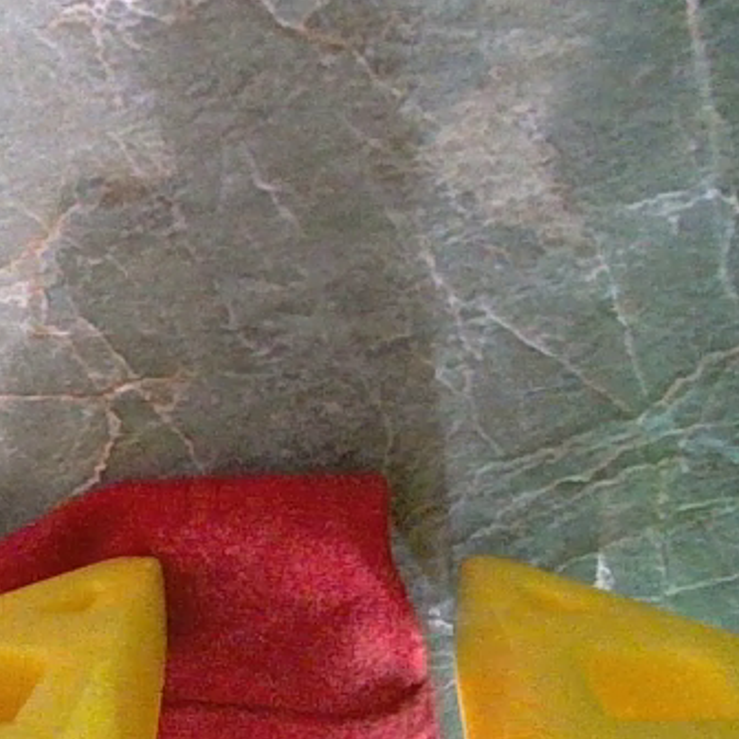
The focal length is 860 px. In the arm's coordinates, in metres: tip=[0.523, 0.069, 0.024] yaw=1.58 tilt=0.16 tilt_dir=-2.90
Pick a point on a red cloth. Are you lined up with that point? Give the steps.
Red cloth: at (295, 700)
Where the gripper would land: (311, 597)
Gap right in the picture ~ -0.002 m
Gap up in the picture ~ -0.011 m
Picture right, in the arm's axes = (cos(yaw), sin(yaw)) = (cos(1.58), sin(1.58)) = (-0.009, 1.000)
Picture up, in the arm's axes = (-sin(yaw), cos(yaw)) = (-1.000, -0.009)
Move = gap right * picture right + gap up * picture up = -0.002 * (-0.009, 1.000) + (-0.011) * (-1.000, -0.009) = (0.011, -0.002) m
Target = tip + move = (0.523, 0.069) + (0.011, -0.002) = (0.534, 0.067) m
Length of the move = sqrt(0.011**2 + (-0.002)**2) = 0.011 m
Lined up (within 0.02 m)? 0.011 < 0.02, so yes
